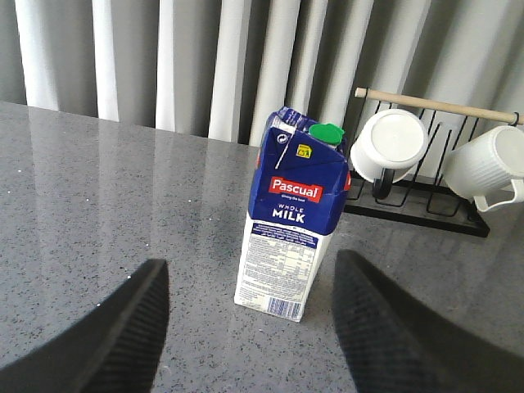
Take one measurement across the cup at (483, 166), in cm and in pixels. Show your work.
Actual size ~ 11.7 cm
Edge pixels: (483, 134), (483, 211)
Size in the image = 211 - 134 = 77 px
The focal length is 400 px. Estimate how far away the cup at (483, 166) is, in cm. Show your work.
Distance = focal length * actual size / size in the image = 400 * 11.7 / 77 = 60.8 cm
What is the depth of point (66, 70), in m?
0.797
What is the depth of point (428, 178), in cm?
74.9
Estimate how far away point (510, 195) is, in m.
0.558
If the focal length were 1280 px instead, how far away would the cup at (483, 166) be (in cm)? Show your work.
Distance = focal length * actual size / size in the image = 1280 * 11.7 / 77 = 194.5 cm
